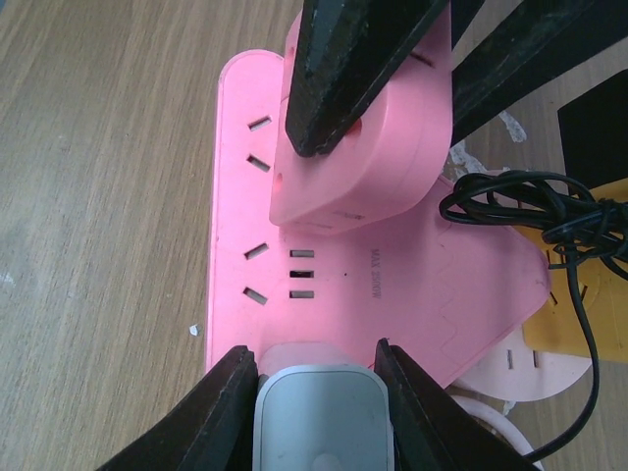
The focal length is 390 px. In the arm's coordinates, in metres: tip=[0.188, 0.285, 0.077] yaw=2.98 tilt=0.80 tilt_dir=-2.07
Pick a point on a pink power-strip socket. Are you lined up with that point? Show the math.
Pink power-strip socket: at (412, 285)
Where the gripper would land if lowered vertically: (317, 368)
Offset right in the picture: about 0.037 m
Offset up in the picture: about 0.024 m
Picture right, in the arm's axes = (cos(yaw), sin(yaw)) = (cos(2.98), sin(2.98)) = (-0.987, 0.161)
Picture up, in the arm's axes = (-sin(yaw), cos(yaw)) = (-0.161, -0.987)
Move = offset right * picture right + offset up * picture up = 0.037 * (-0.987, 0.161) + 0.024 * (-0.161, -0.987) = (-0.040, -0.018) m
Goal = tip + move = (0.188, 0.285) + (-0.040, -0.018) = (0.148, 0.267) m
Length of the move = sqrt((-0.040)^2 + (-0.018)^2) = 0.044 m
Lined up (within 0.02 m)? 0.044 >= 0.02, so no
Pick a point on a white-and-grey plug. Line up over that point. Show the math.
White-and-grey plug: at (319, 422)
Where the gripper would land if lowered vertically: (317, 368)
Offset right in the picture: about -0.007 m
Offset up in the picture: about -0.008 m
Picture right, in the arm's axes = (cos(yaw), sin(yaw)) = (cos(2.98), sin(2.98)) = (-0.987, 0.161)
Picture up, in the arm's axes = (-sin(yaw), cos(yaw)) = (-0.161, -0.987)
Move = offset right * picture right + offset up * picture up = -0.007 * (-0.987, 0.161) + (-0.008) * (-0.161, -0.987) = (0.008, 0.007) m
Goal = tip + move = (0.188, 0.285) + (0.008, 0.007) = (0.196, 0.292) m
Length of the move = sqrt(0.008^2 + 0.007^2) = 0.011 m
Lined up before moving (within 0.02 m)? 0.011 < 0.02, so yes
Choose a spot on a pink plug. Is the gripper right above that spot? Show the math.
Pink plug: at (378, 167)
Where the gripper would land if lowered vertically: (317, 368)
Offset right in the picture: about -0.001 m
Offset up in the picture: about 0.036 m
Picture right, in the arm's axes = (cos(yaw), sin(yaw)) = (cos(2.98), sin(2.98)) = (-0.987, 0.161)
Picture up, in the arm's axes = (-sin(yaw), cos(yaw)) = (-0.161, -0.987)
Move = offset right * picture right + offset up * picture up = -0.001 * (-0.987, 0.161) + 0.036 * (-0.161, -0.987) = (-0.005, -0.036) m
Goal = tip + move = (0.188, 0.285) + (-0.005, -0.036) = (0.183, 0.249) m
Length of the move = sqrt((-0.005)^2 + (-0.036)^2) = 0.036 m
Lined up (within 0.02 m)? 0.036 >= 0.02, so no
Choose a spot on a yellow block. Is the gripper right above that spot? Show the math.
Yellow block: at (553, 326)
Where the gripper would land if lowered vertically: (317, 368)
Offset right in the picture: about 0.099 m
Offset up in the picture: about 0.012 m
Picture right, in the arm's axes = (cos(yaw), sin(yaw)) = (cos(2.98), sin(2.98)) = (-0.987, 0.161)
Picture up, in the arm's axes = (-sin(yaw), cos(yaw)) = (-0.161, -0.987)
Move = offset right * picture right + offset up * picture up = 0.099 * (-0.987, 0.161) + 0.012 * (-0.161, -0.987) = (-0.100, 0.004) m
Goal = tip + move = (0.188, 0.285) + (-0.100, 0.004) = (0.088, 0.289) m
Length of the move = sqrt((-0.100)^2 + 0.004^2) = 0.100 m
Lined up (within 0.02 m)? 0.100 >= 0.02, so no
